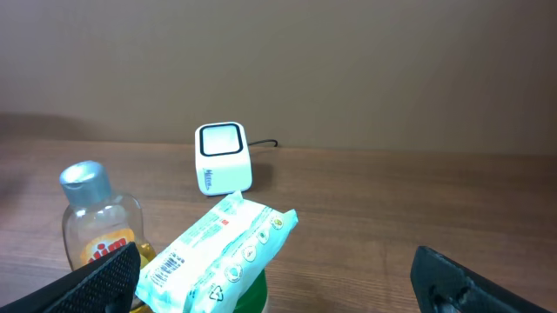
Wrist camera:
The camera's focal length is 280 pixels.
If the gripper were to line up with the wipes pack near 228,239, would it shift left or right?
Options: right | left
left
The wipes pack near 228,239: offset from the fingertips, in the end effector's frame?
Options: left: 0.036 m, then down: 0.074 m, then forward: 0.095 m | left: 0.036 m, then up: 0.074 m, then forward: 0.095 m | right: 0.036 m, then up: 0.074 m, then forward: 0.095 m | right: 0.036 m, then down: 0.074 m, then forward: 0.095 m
left: 0.036 m, then down: 0.074 m, then forward: 0.095 m
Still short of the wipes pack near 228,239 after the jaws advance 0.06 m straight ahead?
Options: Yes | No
Yes
